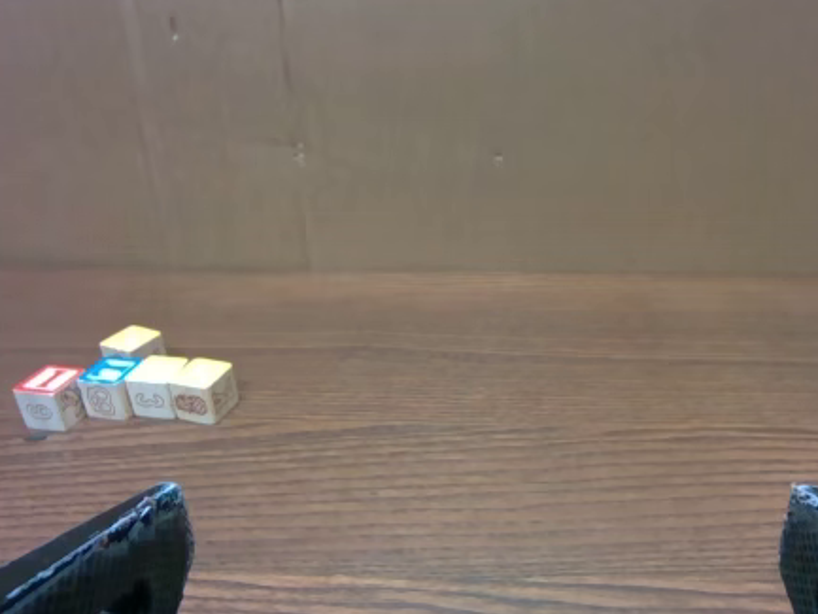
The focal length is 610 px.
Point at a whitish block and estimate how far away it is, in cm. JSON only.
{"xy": [48, 393], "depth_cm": 38.6}
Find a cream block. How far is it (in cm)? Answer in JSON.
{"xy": [204, 382], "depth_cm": 39.7}
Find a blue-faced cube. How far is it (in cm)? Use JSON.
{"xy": [102, 380], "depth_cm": 39.8}
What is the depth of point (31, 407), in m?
0.39
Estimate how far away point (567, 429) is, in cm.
40.7
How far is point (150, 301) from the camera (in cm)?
57.0
